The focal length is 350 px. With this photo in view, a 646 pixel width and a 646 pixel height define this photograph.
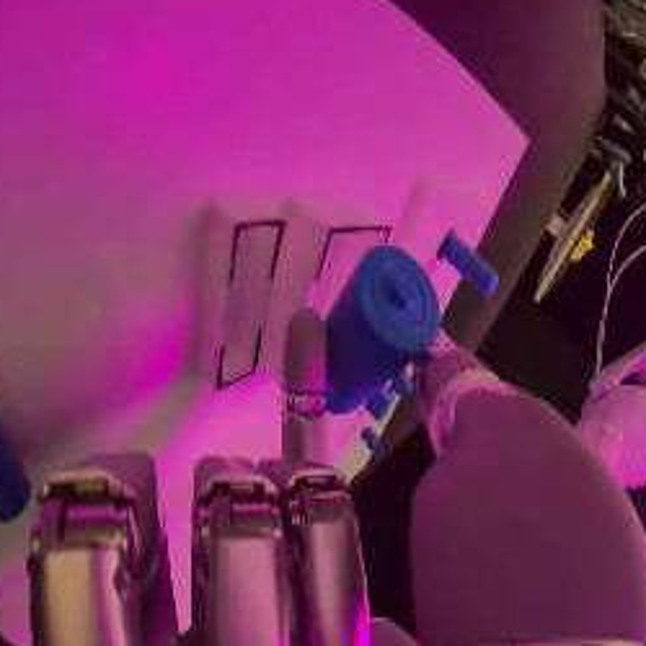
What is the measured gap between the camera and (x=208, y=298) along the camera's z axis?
0.120 metres

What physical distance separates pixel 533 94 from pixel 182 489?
328 mm

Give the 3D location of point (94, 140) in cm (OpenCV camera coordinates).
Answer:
(-5.5, -3.7, 7.3)

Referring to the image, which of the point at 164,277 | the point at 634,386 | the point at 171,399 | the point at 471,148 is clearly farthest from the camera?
the point at 634,386

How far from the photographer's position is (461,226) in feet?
0.847

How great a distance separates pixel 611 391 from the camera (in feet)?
0.900

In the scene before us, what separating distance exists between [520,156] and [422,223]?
0.495ft

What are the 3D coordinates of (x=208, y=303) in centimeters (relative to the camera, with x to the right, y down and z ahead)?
(-4.1, -0.6, 12.2)

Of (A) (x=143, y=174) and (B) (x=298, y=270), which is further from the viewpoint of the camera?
(B) (x=298, y=270)

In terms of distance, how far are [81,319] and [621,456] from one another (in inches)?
15.10

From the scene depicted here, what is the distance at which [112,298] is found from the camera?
0.096 m

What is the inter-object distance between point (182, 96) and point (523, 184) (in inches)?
13.98

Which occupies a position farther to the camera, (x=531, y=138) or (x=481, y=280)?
(x=531, y=138)

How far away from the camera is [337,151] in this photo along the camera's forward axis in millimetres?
134

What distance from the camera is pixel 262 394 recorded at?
182 millimetres

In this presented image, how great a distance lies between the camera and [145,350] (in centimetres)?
11.4

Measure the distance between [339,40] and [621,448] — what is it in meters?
0.338

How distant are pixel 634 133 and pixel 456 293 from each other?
0.470 metres

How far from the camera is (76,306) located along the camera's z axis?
8.7 centimetres

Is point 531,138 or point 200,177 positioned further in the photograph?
point 531,138

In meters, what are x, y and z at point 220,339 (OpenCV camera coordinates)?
(-0.036, 0.004, 0.123)

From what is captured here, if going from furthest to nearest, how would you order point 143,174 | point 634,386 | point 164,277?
point 634,386 > point 164,277 > point 143,174

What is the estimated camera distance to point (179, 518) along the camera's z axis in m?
0.174
